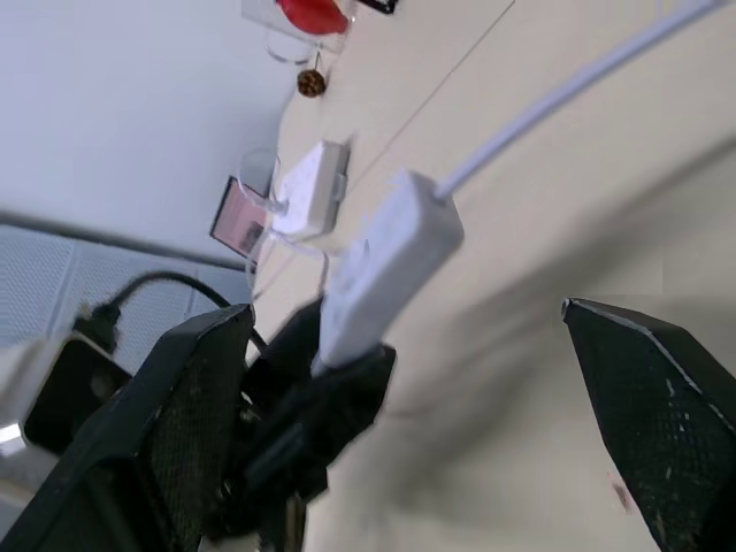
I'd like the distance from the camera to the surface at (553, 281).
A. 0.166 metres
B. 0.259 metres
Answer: A
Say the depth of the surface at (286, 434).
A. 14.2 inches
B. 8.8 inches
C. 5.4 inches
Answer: C
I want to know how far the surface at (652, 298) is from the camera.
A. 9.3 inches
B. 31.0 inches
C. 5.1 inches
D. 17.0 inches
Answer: C
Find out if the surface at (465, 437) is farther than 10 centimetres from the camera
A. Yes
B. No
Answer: A
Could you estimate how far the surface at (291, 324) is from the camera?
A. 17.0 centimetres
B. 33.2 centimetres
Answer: A
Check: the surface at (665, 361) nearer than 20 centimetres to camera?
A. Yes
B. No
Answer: A
